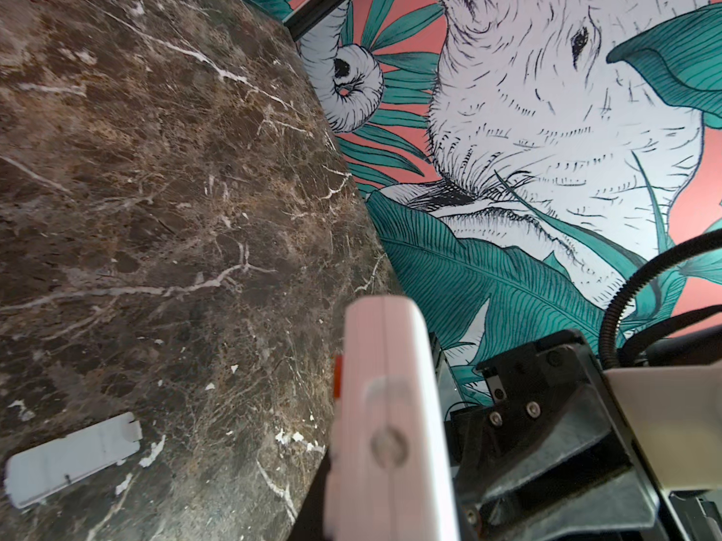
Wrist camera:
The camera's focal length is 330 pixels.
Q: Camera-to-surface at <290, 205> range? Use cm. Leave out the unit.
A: 47.3
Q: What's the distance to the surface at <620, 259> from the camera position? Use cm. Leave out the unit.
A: 62.8
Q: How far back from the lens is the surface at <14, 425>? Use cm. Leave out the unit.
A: 18.8
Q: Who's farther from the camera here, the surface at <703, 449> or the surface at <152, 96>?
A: surface at <152, 96>
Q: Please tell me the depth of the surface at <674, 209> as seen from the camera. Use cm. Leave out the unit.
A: 57.3
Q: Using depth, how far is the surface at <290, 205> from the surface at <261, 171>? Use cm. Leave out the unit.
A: 5.6
